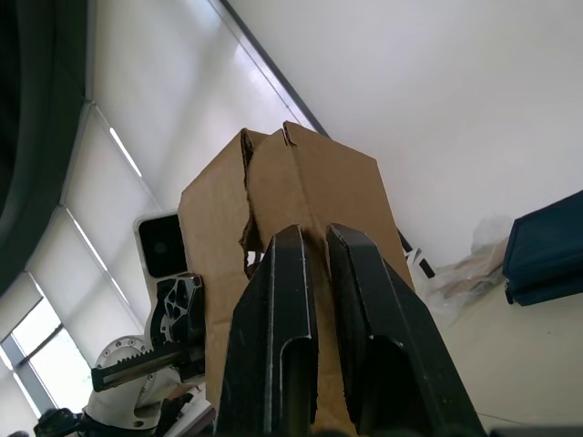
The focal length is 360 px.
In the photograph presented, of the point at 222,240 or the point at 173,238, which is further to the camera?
the point at 173,238

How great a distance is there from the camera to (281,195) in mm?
112

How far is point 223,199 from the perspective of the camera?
0.14 metres

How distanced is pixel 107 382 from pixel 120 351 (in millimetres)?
136

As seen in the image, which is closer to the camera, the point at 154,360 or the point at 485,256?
the point at 154,360

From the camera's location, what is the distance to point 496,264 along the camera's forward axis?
0.56 metres

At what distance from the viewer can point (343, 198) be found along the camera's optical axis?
0.391ft

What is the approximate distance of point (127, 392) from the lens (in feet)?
0.90

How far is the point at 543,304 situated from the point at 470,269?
160 millimetres

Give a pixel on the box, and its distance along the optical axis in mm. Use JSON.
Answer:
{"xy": [301, 208], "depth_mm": 106}

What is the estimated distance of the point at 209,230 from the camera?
0.15 meters

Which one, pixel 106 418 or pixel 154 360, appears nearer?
pixel 154 360

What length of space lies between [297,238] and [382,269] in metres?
0.02

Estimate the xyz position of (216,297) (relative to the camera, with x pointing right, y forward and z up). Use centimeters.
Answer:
(-3.2, 14.7, -3.3)

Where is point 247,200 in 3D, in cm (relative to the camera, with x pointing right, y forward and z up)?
(-1.6, 12.5, 0.5)

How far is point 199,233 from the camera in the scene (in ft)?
0.53

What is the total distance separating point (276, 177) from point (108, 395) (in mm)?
256

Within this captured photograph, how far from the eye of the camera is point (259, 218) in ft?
0.39
